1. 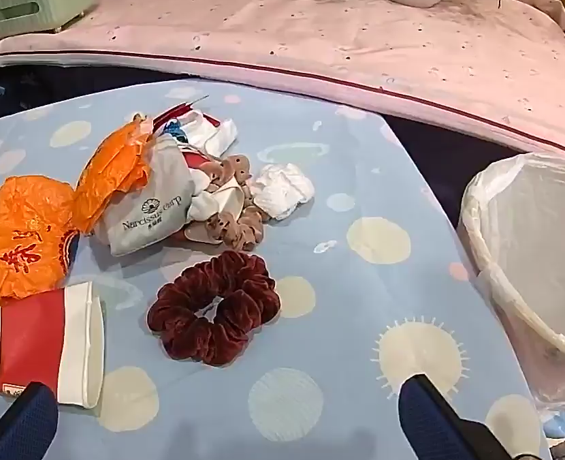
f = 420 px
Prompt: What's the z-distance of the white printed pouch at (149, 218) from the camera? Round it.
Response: That's 29 centimeters.

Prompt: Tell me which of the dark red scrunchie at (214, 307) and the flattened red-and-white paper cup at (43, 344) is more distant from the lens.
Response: The dark red scrunchie is further away.

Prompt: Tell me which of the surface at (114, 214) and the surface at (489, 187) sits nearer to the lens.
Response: I'd say the surface at (114, 214).

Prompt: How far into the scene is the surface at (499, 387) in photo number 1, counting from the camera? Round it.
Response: Close to 25 centimeters.

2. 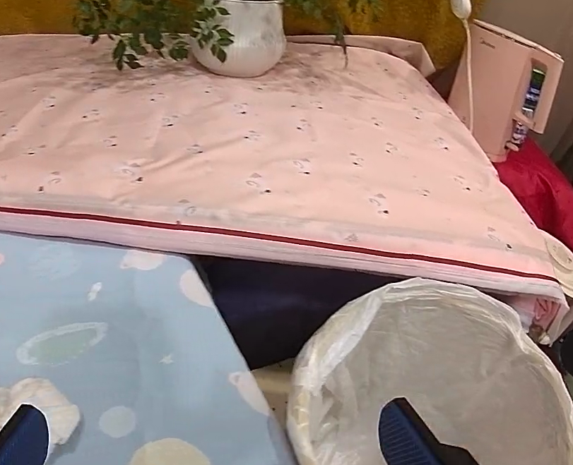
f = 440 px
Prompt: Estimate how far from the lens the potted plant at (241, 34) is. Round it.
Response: Around 63 centimeters.

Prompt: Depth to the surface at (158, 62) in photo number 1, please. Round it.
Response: It's 52 centimeters away.

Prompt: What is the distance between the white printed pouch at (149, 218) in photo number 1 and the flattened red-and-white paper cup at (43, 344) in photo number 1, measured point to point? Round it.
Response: roughly 12 centimeters

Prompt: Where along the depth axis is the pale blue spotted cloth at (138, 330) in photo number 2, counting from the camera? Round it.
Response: Looks like 31 centimeters.

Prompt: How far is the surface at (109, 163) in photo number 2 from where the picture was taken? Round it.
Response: Maybe 42 centimeters.

